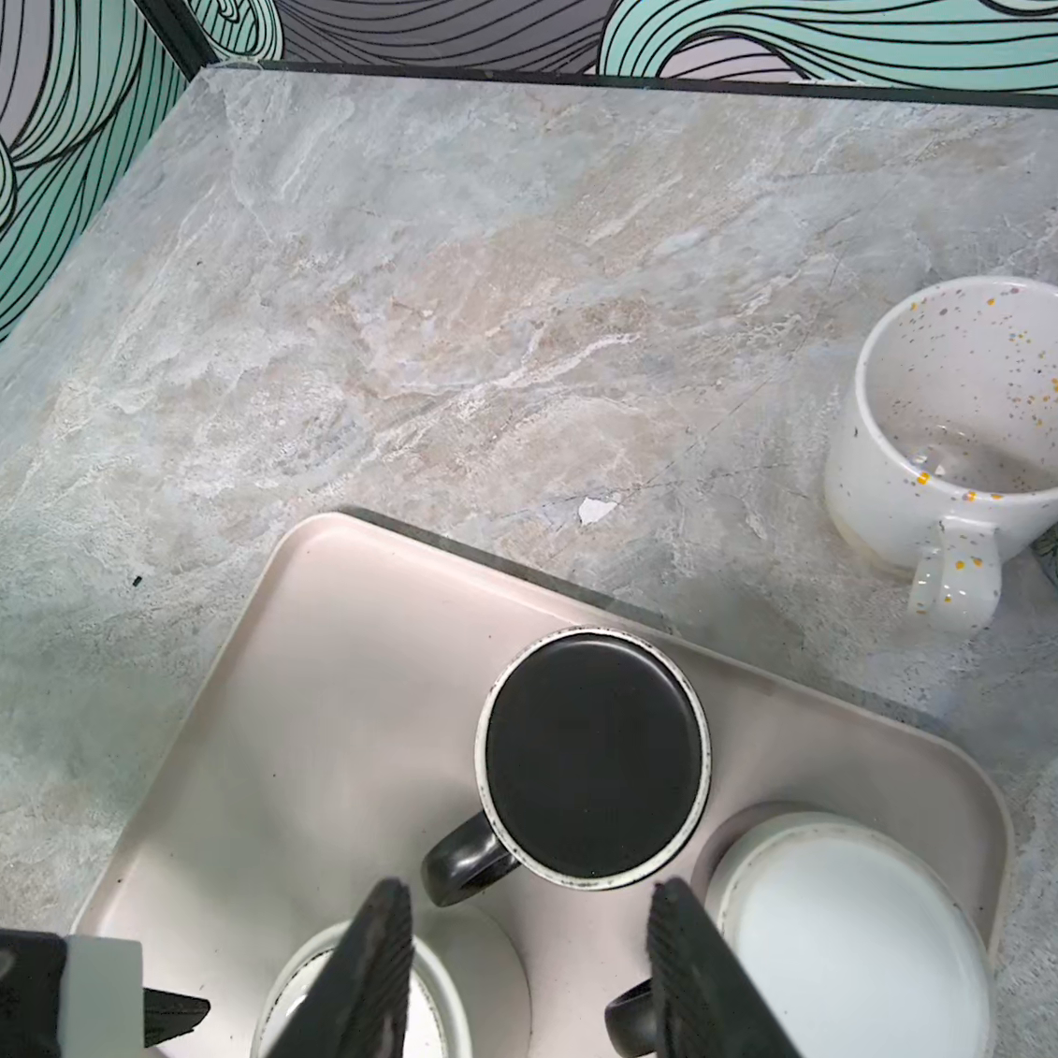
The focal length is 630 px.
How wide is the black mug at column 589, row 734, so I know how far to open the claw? roughly 74 millimetres
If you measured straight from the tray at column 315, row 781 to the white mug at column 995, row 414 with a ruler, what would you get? roughly 368 millimetres
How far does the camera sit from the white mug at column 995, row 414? roughly 288 millimetres
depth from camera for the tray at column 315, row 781 roughly 331 millimetres
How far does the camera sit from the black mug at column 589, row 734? roughly 213 millimetres
